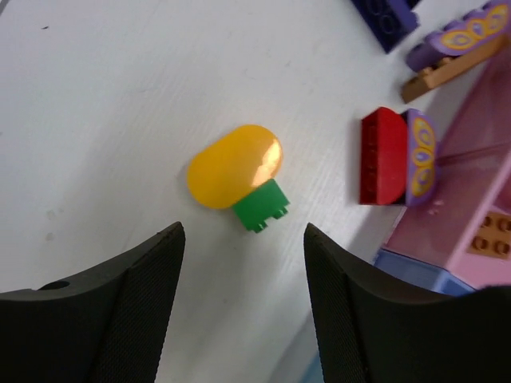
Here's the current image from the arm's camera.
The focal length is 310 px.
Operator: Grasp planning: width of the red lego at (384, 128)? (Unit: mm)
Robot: 33 mm
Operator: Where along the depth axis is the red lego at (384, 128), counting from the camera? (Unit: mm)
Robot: 199 mm
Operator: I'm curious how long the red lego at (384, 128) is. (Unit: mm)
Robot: 62 mm
